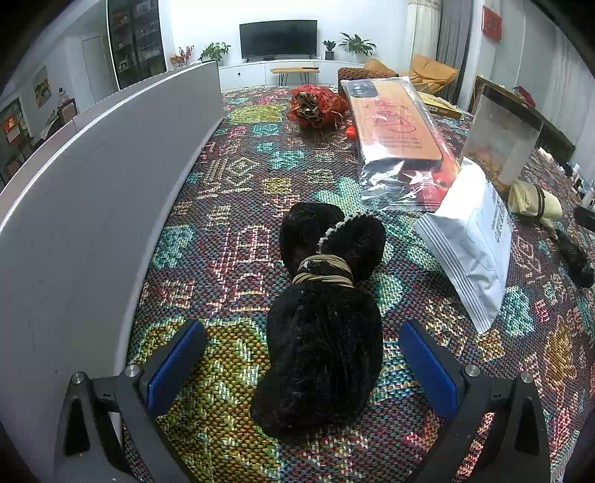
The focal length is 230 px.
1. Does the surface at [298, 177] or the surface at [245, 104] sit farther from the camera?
the surface at [245, 104]
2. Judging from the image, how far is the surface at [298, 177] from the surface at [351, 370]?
around 15.4 cm
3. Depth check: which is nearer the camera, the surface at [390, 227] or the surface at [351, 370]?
the surface at [351, 370]
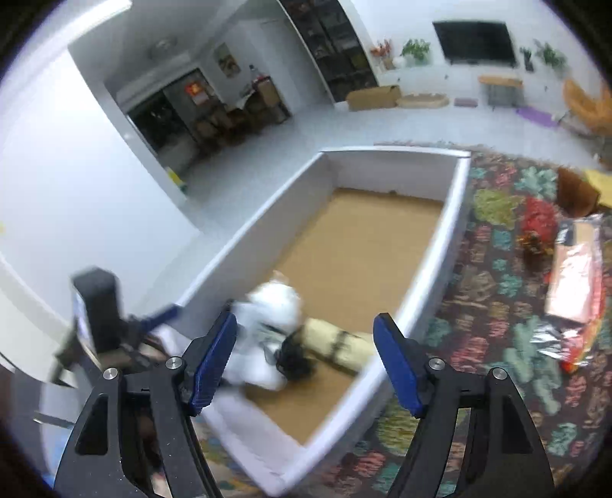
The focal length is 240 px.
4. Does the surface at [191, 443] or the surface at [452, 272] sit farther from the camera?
the surface at [452, 272]
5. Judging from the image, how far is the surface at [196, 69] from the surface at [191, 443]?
around 570.4 cm
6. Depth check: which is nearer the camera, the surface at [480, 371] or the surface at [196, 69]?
the surface at [480, 371]
